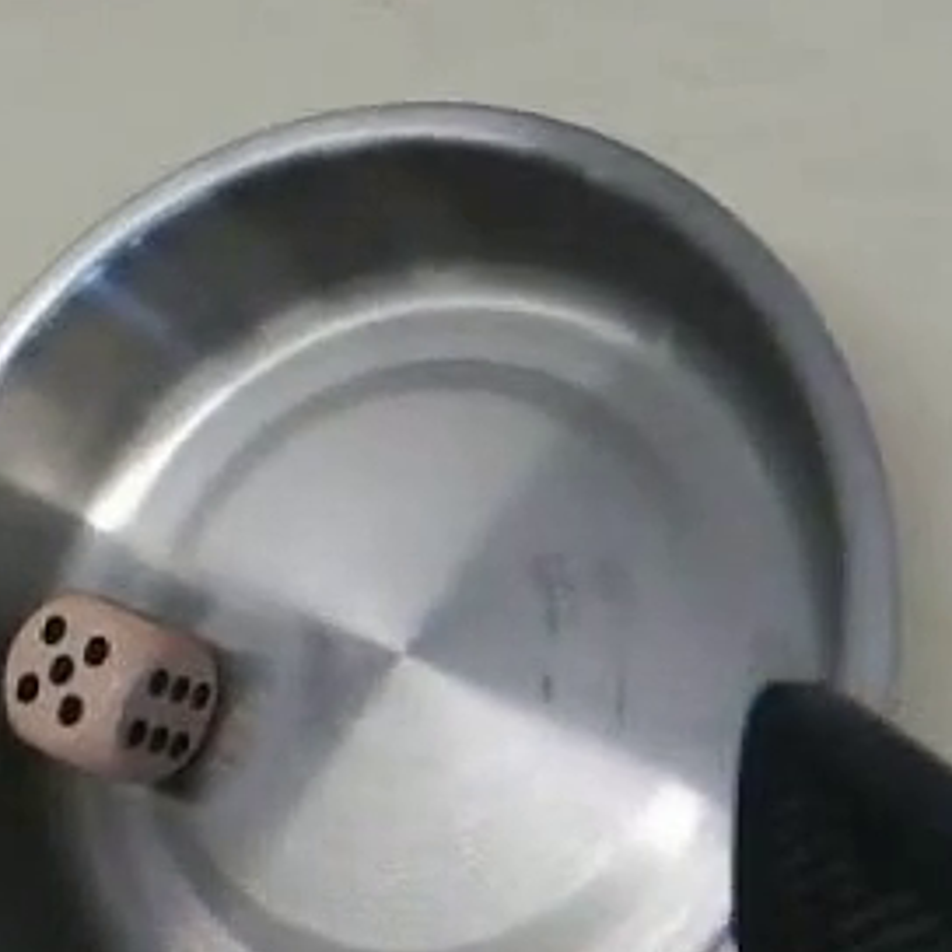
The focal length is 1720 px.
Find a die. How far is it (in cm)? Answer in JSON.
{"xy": [106, 687], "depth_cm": 30.4}
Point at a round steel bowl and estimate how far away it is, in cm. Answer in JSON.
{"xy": [432, 407], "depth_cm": 32.9}
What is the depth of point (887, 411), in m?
0.293
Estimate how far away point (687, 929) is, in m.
0.274
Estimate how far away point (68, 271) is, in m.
0.324
